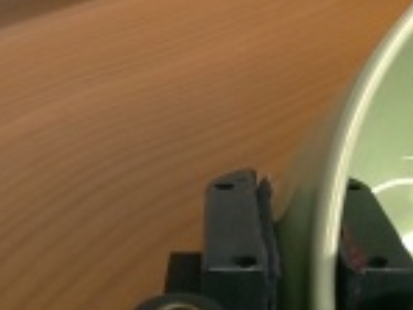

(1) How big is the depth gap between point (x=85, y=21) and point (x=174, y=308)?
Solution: Approximately 142 mm.
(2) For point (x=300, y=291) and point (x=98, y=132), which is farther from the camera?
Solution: Point (x=98, y=132) is the farther one.
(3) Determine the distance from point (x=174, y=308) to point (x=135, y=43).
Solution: Just about 157 mm.
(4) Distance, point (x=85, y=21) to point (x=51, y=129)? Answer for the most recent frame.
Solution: Roughly 43 mm in a straight line.
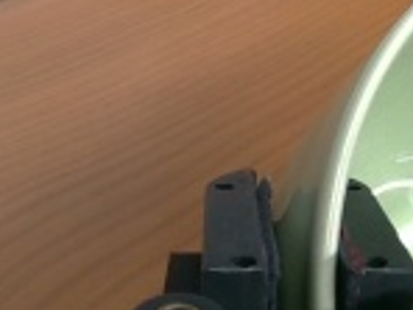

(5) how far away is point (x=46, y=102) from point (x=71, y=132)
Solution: It comes to 12 mm.
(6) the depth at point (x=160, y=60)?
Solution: Close to 202 mm.
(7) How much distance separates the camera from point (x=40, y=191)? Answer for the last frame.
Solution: 174 mm, roughly.
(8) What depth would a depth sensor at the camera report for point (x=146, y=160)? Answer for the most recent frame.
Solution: It's roughly 188 mm from the lens.
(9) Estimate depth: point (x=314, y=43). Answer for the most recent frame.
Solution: Approximately 226 mm.
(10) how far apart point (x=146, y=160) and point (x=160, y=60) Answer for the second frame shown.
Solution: 36 mm or so.
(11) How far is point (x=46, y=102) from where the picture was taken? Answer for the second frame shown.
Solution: It's 185 mm away.
